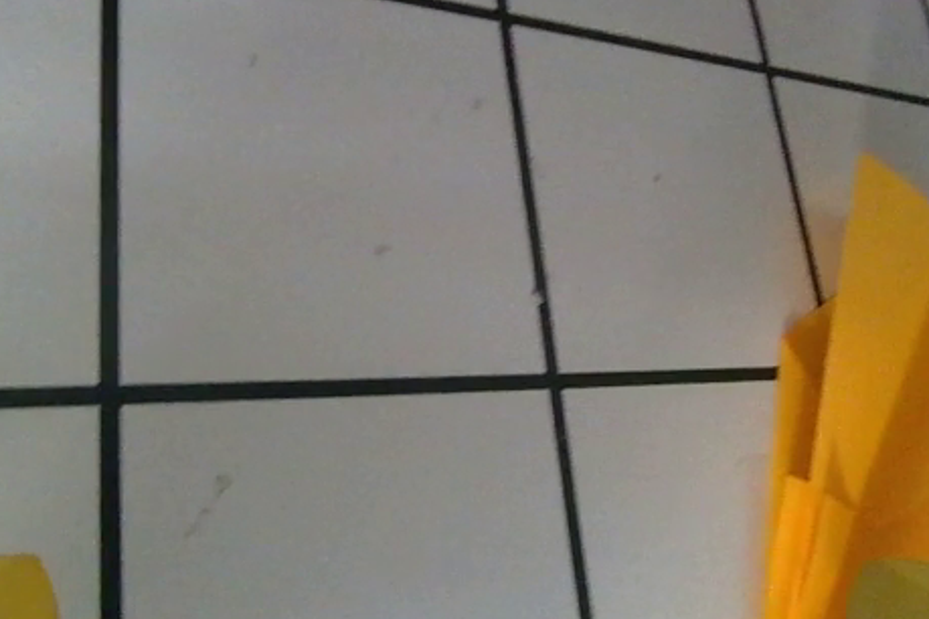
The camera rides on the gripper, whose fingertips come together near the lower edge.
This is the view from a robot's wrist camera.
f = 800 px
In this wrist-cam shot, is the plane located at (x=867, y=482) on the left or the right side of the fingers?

right

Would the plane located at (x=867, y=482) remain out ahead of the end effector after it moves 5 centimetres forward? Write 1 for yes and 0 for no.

1

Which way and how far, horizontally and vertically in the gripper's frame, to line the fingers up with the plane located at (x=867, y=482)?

right by 11.6 centimetres and down by 6.8 centimetres

